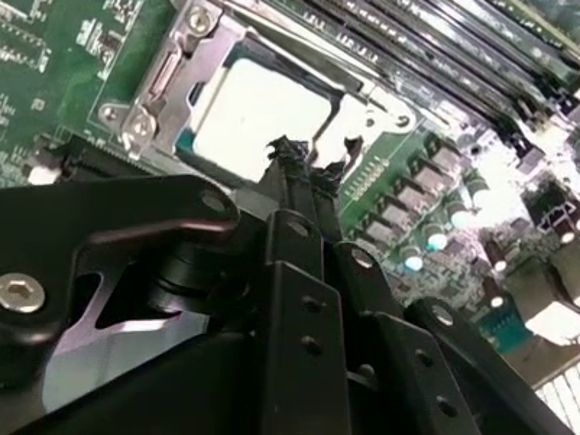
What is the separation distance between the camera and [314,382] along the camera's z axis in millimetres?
75

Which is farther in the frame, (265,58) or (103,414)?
(265,58)

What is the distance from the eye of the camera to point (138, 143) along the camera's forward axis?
21.7cm

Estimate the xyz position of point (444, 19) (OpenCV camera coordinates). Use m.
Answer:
(0.050, -0.065, 0.192)

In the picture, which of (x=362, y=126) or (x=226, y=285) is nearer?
(x=226, y=285)

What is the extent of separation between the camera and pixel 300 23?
192 mm

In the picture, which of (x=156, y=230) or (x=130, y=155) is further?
(x=130, y=155)

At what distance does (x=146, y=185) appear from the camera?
0.348ft

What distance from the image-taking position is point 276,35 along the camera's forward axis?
0.637 feet

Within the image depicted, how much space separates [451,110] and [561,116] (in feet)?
0.118

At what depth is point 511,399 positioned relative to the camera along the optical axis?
4.01 inches

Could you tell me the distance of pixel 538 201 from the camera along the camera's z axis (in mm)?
239

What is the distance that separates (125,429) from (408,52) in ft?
0.551

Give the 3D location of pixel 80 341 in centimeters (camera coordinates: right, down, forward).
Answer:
(-3.5, 2.1, 9.3)

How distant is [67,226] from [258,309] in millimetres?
32

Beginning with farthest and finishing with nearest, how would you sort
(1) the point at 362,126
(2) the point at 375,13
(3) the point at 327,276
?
1. (1) the point at 362,126
2. (2) the point at 375,13
3. (3) the point at 327,276

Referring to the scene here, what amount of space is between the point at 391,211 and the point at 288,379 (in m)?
0.168

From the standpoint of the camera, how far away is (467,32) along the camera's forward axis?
0.636 ft

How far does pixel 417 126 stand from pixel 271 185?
0.089 metres

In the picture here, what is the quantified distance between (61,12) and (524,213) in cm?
19.4

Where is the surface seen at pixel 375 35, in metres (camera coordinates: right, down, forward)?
(0.028, -0.061, 0.195)

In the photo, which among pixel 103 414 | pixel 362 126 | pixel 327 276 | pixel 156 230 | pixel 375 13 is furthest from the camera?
pixel 362 126

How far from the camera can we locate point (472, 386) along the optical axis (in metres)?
0.106
